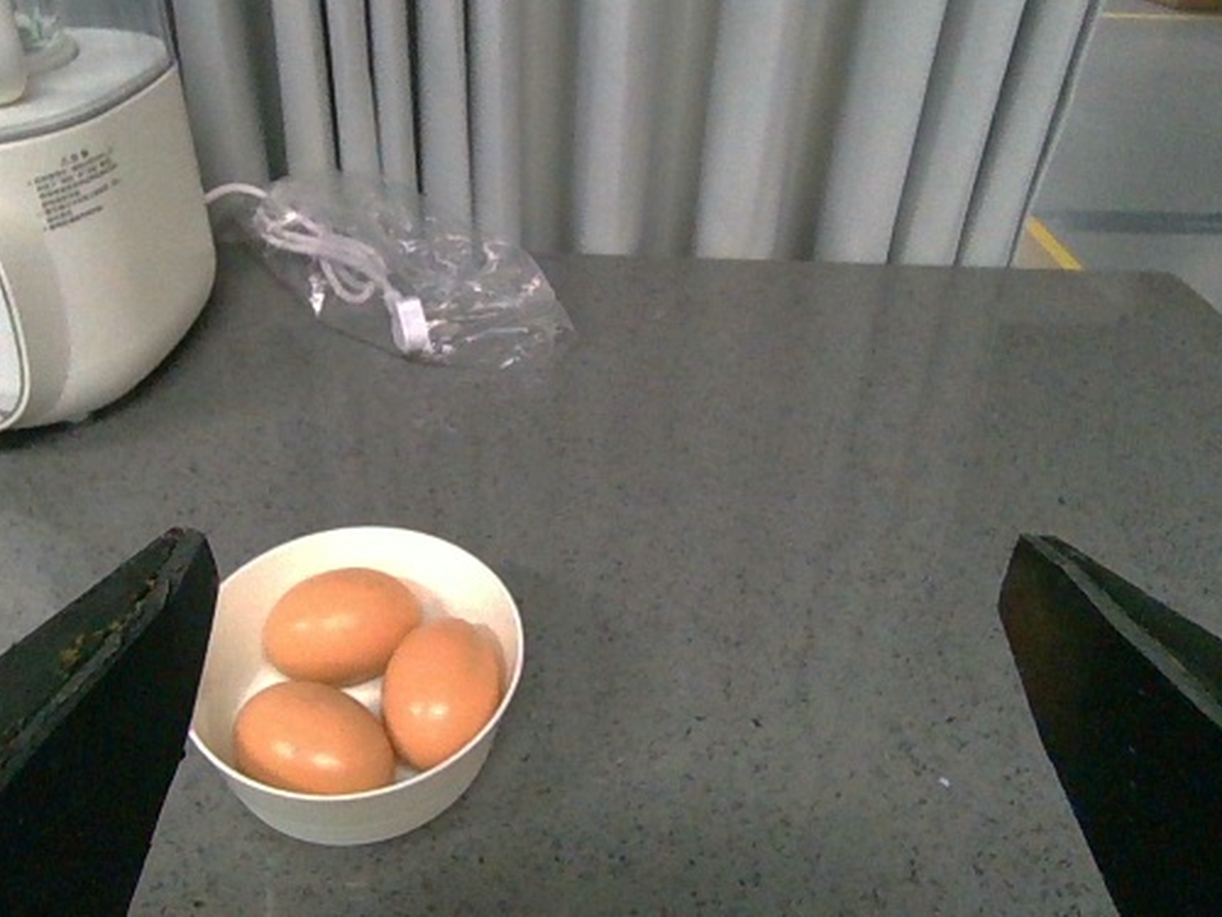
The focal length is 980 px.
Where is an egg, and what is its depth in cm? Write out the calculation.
Position in the image: (443, 685)
Opposite edges: (391, 735), (493, 633)
Size in pixels = sqrt((493 - 391)**2 + (735 - 633)**2) = 144 px
Real size ~ 5.1 cm
Distance = focal length * real size / size in pixels = 980 * 5.1 / 144 = 34.7 cm
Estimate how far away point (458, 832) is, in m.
0.326
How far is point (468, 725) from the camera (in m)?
0.324
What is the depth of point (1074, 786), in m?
0.089
